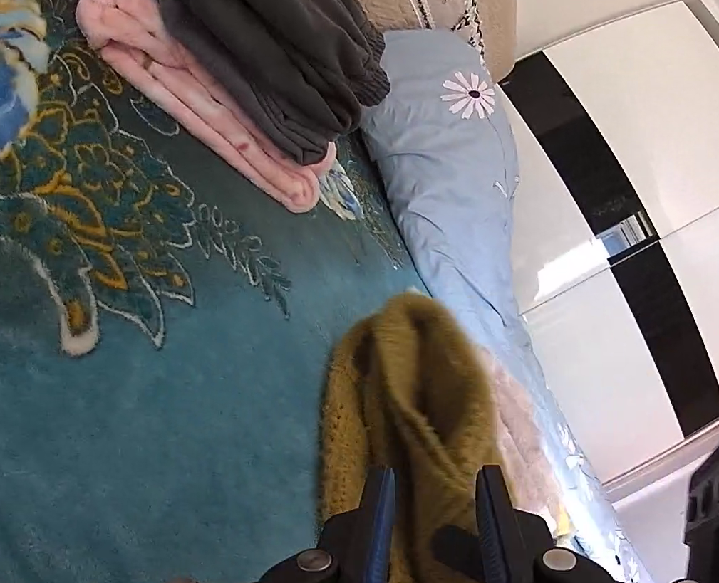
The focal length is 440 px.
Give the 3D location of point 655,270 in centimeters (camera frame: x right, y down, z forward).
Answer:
(138.8, -15.2, 173.6)

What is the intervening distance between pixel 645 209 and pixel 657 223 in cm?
8.6

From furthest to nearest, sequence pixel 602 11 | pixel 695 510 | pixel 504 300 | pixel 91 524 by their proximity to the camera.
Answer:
pixel 602 11 > pixel 504 300 > pixel 695 510 > pixel 91 524

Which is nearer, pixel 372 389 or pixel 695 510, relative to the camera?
pixel 695 510

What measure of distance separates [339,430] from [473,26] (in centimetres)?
124.3

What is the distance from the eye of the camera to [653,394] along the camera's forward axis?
1779 mm

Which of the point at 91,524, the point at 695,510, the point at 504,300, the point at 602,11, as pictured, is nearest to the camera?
the point at 91,524

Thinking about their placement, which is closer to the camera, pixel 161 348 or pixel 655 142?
pixel 161 348

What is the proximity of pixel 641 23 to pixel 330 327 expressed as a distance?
7.930ft

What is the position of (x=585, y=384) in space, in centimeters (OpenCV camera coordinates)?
(109.6, 43.4, 189.0)

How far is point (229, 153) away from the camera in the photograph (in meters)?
0.359

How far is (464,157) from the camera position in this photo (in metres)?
0.888

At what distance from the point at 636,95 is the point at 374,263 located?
1.947 meters

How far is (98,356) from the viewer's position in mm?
153

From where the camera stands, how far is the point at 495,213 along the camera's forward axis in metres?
0.936

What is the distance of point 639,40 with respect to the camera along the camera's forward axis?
1641 mm

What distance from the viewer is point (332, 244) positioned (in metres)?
0.491

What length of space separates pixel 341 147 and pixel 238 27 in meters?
0.543

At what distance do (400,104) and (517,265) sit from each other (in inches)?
50.39

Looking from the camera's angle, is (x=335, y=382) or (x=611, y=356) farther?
(x=611, y=356)

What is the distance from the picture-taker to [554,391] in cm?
194.0

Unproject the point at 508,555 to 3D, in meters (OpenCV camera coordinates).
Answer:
(0.027, 0.049, 0.068)

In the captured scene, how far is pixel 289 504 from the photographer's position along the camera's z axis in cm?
19.8
